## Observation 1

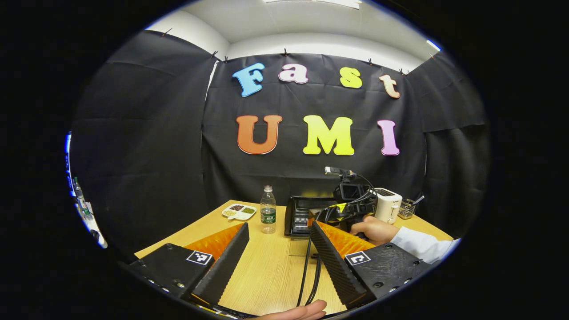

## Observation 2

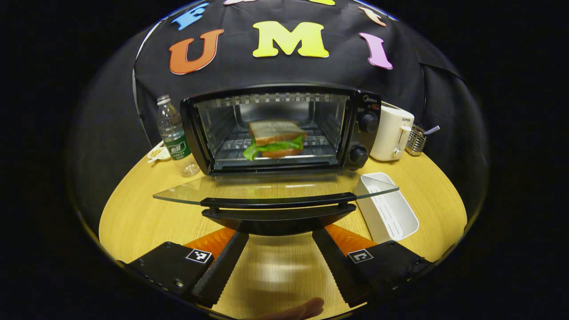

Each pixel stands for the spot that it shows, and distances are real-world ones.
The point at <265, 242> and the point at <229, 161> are 18.4 cm apart.
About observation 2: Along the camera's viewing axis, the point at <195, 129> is 20.1 cm out.
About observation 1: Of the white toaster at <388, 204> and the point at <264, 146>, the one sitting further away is the point at <264, 146>.
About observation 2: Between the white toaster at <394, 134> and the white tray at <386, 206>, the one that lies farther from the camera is the white toaster.
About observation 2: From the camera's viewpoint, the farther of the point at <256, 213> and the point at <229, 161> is the point at <229, 161>.
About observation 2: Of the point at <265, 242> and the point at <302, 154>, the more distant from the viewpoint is the point at <302, 154>.
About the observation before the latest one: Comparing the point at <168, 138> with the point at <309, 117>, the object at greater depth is the point at <309, 117>.
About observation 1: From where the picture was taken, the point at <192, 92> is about 69.3 cm away.
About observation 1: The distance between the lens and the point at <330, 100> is 86.4 cm.
